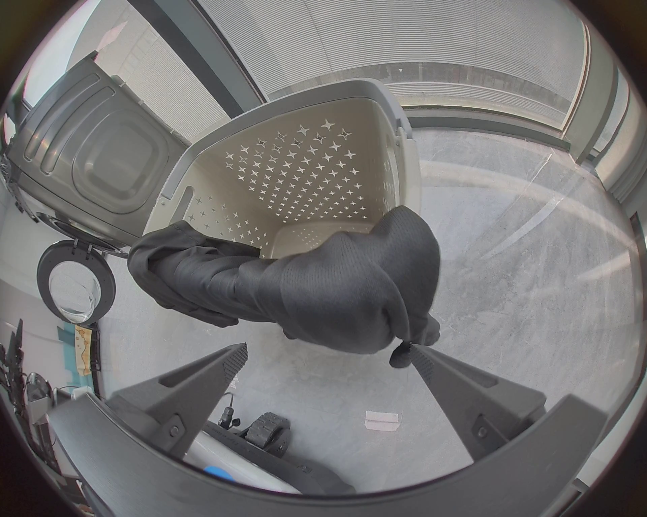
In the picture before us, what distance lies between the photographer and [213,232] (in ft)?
1.148

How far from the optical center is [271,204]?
43.9cm

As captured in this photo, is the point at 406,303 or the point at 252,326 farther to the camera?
the point at 252,326

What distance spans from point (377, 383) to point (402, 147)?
1.462 feet

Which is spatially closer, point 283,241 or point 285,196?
point 285,196

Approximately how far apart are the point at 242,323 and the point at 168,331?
1.721 feet

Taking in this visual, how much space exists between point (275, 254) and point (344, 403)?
45.4 cm

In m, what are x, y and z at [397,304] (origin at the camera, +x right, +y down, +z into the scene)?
(0.032, 0.020, 0.072)

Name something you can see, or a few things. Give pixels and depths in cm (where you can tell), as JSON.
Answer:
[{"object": "small white label", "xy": [382, 420]}, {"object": "black garment", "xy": [323, 288], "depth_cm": 7.7}, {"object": "cream laundry basket", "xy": [303, 108], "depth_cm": 19.8}]

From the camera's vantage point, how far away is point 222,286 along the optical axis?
0.150 metres

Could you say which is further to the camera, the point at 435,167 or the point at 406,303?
the point at 435,167

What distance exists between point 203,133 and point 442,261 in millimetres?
1147

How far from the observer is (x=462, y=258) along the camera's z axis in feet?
1.207

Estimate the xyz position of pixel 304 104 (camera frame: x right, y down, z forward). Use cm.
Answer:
(-2.8, -21.2, 19.3)

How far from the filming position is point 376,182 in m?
0.294

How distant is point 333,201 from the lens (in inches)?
15.83

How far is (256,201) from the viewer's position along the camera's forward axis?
1.389 ft

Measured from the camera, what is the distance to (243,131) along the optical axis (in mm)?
239
